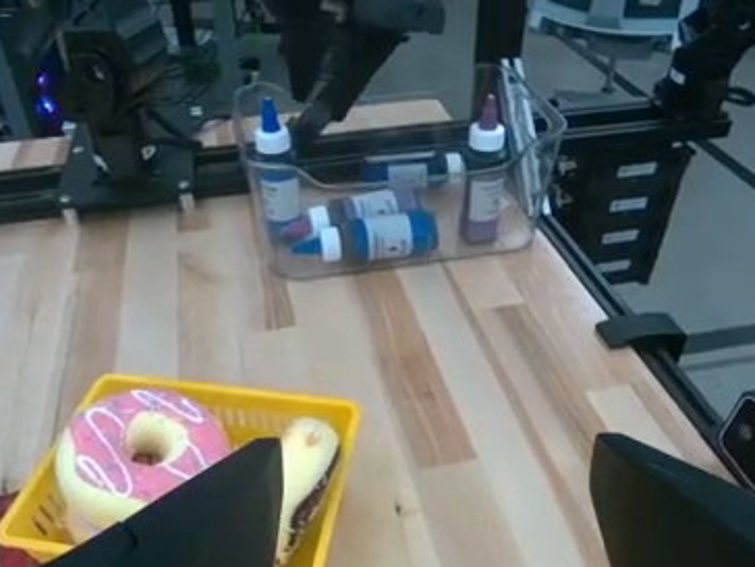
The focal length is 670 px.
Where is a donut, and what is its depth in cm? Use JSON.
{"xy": [142, 441], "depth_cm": 34.2}
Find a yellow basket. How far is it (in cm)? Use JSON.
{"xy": [258, 412], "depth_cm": 37.5}
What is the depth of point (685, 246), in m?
2.19
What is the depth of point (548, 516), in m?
0.38
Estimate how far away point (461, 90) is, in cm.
70.1
